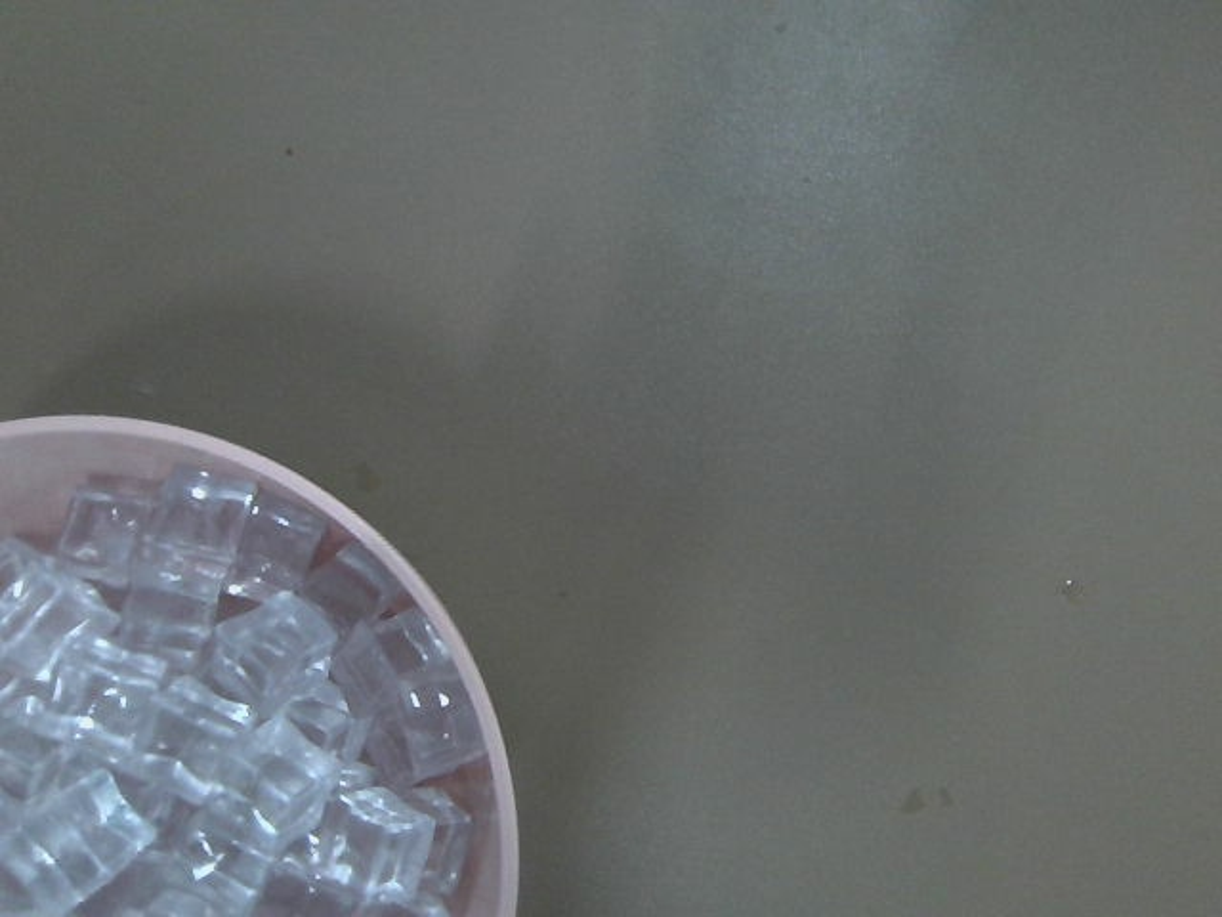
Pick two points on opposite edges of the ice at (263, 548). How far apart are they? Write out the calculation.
True span ~ 1.9 cm
Edge pixels: (240, 538), (305, 566)
Span in pixels = sqrt((305 - 240)**2 + (566 - 538)**2) = 71 px
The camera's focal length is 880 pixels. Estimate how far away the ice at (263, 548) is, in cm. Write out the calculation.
Distance = focal length * true span / span in pixels = 880 * 1.9 / 71 = 23.5 cm
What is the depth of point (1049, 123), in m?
0.303
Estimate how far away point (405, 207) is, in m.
0.302
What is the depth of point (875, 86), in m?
0.304
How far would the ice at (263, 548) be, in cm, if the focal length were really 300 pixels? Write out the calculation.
Distance = focal length * true span / span in pixels = 300 * 1.9 / 71 = 8.0 cm
